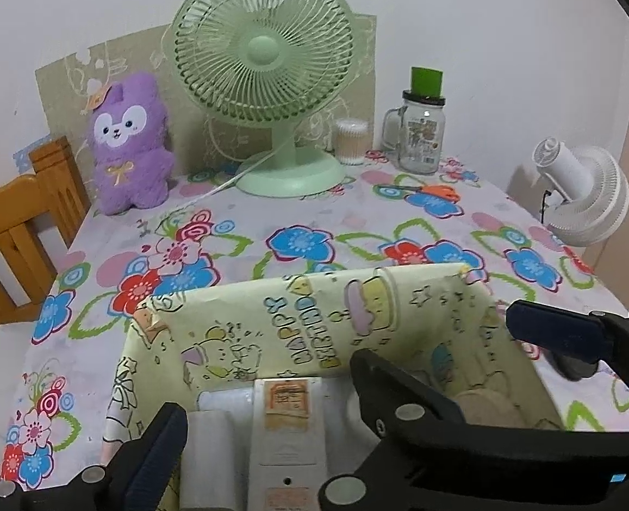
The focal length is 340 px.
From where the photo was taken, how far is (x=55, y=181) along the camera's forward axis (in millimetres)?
437

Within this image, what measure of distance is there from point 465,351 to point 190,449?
0.537 feet

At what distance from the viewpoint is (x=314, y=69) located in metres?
0.34

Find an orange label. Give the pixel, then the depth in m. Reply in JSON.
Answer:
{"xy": [288, 403], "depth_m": 0.185}

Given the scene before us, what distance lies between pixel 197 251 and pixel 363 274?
0.800 ft

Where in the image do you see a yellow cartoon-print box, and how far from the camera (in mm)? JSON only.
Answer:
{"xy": [320, 315], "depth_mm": 185}

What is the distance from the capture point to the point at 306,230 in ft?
1.30

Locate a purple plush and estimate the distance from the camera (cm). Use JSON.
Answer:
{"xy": [130, 141], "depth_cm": 41.7}

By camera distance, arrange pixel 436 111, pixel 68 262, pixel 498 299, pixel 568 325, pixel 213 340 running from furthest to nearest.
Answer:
pixel 436 111 > pixel 68 262 > pixel 498 299 > pixel 213 340 > pixel 568 325

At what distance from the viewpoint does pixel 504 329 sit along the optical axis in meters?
0.15

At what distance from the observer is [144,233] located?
0.40 m

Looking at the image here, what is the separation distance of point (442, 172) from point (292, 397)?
514mm

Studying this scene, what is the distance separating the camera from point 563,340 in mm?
111

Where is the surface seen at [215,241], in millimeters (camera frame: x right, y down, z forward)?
(-115, -18, 381)

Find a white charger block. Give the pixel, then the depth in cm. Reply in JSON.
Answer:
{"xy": [211, 461], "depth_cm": 13.5}

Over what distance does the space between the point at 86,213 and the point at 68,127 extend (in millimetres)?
166

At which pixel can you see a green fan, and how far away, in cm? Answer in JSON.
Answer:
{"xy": [266, 48], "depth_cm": 30.7}

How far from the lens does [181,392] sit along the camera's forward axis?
0.17 meters

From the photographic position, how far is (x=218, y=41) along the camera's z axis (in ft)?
0.99

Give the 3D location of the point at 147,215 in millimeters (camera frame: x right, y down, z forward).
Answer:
(-243, -67, 449)

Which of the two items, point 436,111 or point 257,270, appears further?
point 436,111

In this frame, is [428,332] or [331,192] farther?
[331,192]
